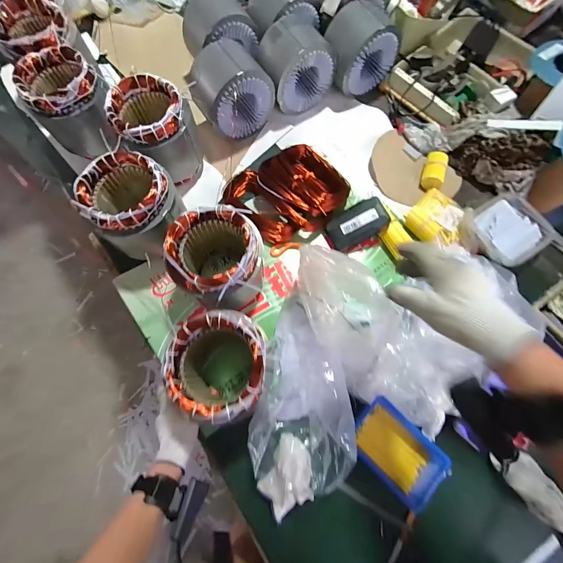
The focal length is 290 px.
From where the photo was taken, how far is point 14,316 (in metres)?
1.437

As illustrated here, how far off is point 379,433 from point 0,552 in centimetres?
168.8

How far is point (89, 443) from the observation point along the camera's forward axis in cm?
134.2

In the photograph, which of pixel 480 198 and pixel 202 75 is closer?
pixel 202 75

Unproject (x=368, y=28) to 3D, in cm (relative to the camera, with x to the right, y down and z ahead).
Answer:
(18.3, -53.1, 60.5)

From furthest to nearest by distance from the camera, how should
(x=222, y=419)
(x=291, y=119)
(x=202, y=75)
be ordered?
(x=291, y=119) > (x=202, y=75) > (x=222, y=419)

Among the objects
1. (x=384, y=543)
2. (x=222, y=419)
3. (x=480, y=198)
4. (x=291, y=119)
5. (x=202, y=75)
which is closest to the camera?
(x=222, y=419)

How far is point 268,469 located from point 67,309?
146.7 cm

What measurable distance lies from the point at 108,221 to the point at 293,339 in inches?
14.67

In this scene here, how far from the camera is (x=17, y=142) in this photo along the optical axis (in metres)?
1.089

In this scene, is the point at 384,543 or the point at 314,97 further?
the point at 314,97

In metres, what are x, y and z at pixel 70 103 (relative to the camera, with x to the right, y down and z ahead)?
(-0.410, -0.346, 0.559)

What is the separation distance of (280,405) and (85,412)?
1.358 metres

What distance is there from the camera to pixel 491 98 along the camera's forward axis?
2.227 feet

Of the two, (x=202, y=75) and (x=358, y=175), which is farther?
(x=358, y=175)

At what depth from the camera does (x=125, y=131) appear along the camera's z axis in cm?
51.7

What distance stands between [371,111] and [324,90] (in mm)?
128

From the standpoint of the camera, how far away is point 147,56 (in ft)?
2.768

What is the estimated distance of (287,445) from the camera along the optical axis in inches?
18.58

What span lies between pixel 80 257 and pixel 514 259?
187.5 centimetres

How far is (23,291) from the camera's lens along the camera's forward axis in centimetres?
145.2

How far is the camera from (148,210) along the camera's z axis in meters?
0.473

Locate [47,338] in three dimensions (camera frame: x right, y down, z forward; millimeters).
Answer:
(-1169, 284, 1439)
